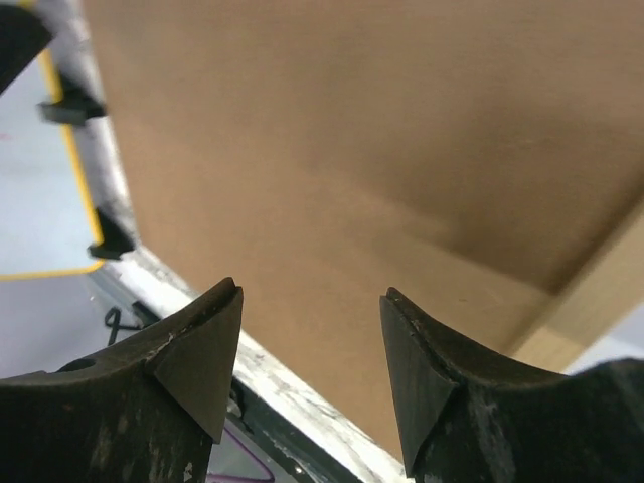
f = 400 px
**Between the point at 151,110 and the point at 212,391, which is at greater depth?**
the point at 151,110

**Which of these two is further from the camera: the point at 65,203, the point at 496,124?**
the point at 65,203

**dist the point at 496,124 to the point at 448,430?**
9.6 cm

**In this picture, how far from the camera is the point at 346,212?**
18.7 cm

